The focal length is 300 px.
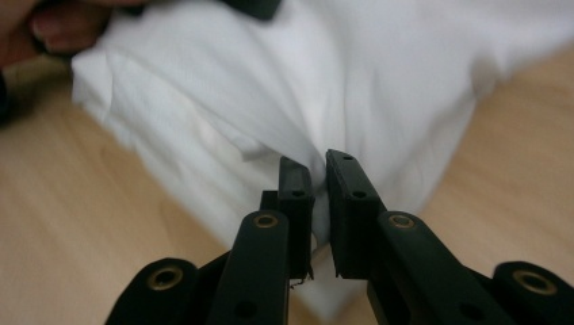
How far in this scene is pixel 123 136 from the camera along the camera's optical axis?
0.18 meters

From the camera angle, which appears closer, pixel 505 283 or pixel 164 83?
pixel 505 283

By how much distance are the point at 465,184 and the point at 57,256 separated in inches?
8.49

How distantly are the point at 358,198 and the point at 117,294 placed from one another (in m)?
0.13

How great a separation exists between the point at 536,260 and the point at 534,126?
88mm

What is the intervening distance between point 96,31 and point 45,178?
9.2 centimetres

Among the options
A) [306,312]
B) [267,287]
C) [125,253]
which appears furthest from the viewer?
[125,253]

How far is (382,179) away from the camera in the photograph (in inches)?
5.39

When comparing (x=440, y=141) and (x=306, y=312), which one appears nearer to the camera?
(x=306, y=312)

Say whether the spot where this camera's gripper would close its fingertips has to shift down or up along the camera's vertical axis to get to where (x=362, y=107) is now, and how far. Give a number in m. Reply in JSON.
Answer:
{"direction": "up", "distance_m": 0.034}

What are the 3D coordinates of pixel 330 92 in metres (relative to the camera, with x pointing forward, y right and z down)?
(0.146, 0.022, -0.034)

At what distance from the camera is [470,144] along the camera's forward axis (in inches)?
6.89

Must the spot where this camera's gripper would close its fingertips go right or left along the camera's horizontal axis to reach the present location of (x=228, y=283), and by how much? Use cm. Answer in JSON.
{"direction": "left", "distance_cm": 1.9}

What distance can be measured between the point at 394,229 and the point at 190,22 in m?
0.15

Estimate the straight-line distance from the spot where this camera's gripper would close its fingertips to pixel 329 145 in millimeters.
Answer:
26

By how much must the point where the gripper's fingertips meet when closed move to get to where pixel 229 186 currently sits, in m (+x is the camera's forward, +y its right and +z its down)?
(0.023, -0.035, 0.005)

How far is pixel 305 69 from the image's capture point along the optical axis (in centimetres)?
14.9

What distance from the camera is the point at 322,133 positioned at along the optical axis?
0.440ft

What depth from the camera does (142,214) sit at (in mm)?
158

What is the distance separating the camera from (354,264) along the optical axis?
0.07 m

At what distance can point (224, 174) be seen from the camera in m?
0.14

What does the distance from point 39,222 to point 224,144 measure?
11.2cm

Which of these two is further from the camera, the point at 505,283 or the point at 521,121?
the point at 521,121

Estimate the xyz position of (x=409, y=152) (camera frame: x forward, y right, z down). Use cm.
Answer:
(14.4, 6.0, -0.5)

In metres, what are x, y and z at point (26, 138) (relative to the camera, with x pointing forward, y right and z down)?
(0.186, -0.166, -0.015)

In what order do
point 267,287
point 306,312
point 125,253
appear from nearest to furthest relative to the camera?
1. point 267,287
2. point 306,312
3. point 125,253

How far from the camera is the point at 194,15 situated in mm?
161
